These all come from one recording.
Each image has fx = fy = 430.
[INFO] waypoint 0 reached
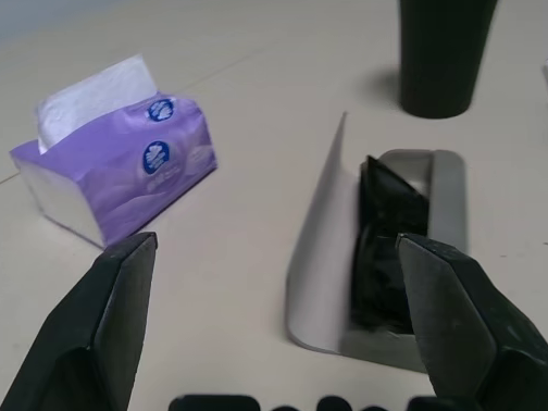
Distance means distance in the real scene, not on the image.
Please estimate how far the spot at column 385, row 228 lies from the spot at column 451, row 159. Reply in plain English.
Straight-line distance, the spot at column 385, row 228 to the spot at column 451, row 159: 87 millimetres.
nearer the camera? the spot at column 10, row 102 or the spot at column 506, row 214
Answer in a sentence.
Depth-wise, of the spot at column 10, row 102 and the spot at column 506, row 214, the nearer is the spot at column 506, row 214.
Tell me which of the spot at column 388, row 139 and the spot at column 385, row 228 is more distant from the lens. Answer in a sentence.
Of the spot at column 388, row 139 and the spot at column 385, row 228, the one with the larger depth is the spot at column 388, row 139.
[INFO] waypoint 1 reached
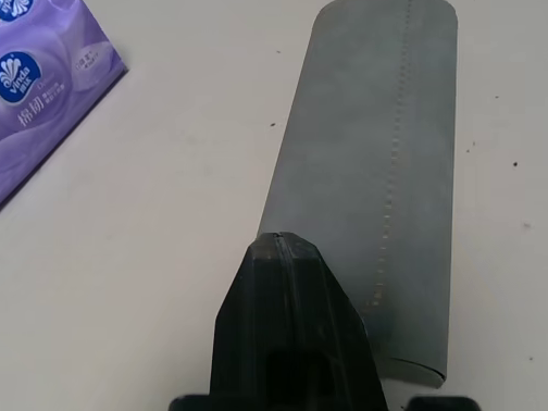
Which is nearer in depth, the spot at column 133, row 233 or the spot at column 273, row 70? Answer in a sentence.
The spot at column 133, row 233 and the spot at column 273, row 70 differ in depth, and the closer of them is the spot at column 133, row 233.
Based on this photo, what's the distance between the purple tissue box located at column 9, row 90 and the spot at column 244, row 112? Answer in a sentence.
A straight line from the purple tissue box located at column 9, row 90 to the spot at column 244, row 112 would be 117 millimetres long.
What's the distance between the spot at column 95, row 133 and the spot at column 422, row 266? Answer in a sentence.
The straight-line distance between the spot at column 95, row 133 and the spot at column 422, row 266 is 190 millimetres.
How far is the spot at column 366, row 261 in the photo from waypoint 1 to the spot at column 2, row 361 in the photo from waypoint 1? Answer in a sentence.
The distance separating the spot at column 366, row 261 in the photo from waypoint 1 and the spot at column 2, row 361 in the photo from waypoint 1 is roughly 155 millimetres.
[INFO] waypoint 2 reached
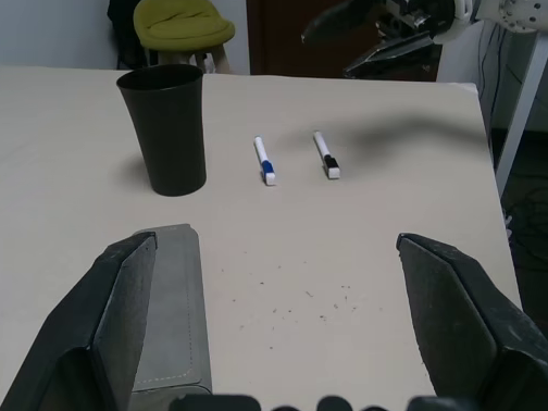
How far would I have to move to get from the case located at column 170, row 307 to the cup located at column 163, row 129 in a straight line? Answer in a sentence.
The actual distance between the case located at column 170, row 307 and the cup located at column 163, row 129 is close to 181 millimetres.
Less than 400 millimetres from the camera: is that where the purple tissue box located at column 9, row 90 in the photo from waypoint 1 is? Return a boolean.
true
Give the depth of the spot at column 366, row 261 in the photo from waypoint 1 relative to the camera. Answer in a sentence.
From where the picture was taken, the spot at column 366, row 261 in the photo from waypoint 1 is about 123 millimetres away.
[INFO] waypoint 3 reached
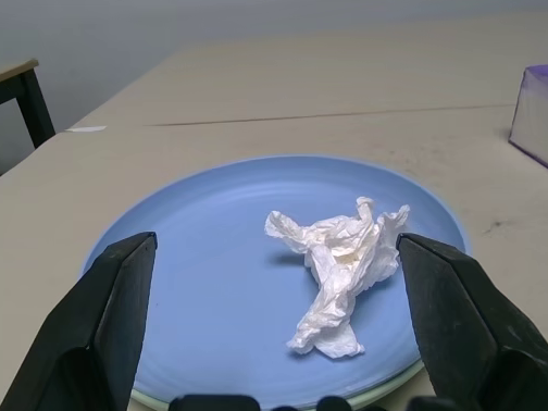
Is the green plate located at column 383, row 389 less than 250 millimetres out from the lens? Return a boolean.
true
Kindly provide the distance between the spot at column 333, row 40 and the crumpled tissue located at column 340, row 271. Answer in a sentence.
A string stretched from the spot at column 333, row 40 to the crumpled tissue located at column 340, row 271 would measure 783 millimetres.
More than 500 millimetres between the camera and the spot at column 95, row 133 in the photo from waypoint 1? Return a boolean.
false
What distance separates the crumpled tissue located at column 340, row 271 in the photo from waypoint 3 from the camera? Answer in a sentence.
Seen from the camera, the crumpled tissue located at column 340, row 271 in the photo from waypoint 3 lies at a depth of 174 millimetres.
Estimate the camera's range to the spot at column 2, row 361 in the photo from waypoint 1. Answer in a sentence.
The photo places the spot at column 2, row 361 in the photo from waypoint 1 at a depth of 167 millimetres.
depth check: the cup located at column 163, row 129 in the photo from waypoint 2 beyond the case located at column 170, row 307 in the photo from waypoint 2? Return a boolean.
true
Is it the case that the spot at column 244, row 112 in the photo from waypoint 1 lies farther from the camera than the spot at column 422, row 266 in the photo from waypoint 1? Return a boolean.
true
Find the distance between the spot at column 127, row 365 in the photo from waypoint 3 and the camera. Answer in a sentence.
The camera depth at the spot at column 127, row 365 in the photo from waypoint 3 is 92 millimetres.
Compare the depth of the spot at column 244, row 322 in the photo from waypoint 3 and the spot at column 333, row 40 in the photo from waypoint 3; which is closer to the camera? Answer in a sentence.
Comparing the spot at column 244, row 322 in the photo from waypoint 3 and the spot at column 333, row 40 in the photo from waypoint 3, the smaller distance from the camera belongs to the spot at column 244, row 322 in the photo from waypoint 3.
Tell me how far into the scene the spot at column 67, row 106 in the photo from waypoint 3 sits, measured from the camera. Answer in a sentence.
From the look of it, the spot at column 67, row 106 in the photo from waypoint 3 is 1634 millimetres from the camera.
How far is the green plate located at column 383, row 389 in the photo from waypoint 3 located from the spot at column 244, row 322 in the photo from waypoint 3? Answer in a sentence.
The actual distance between the green plate located at column 383, row 389 in the photo from waypoint 3 and the spot at column 244, row 322 in the photo from waypoint 3 is close to 73 millimetres.
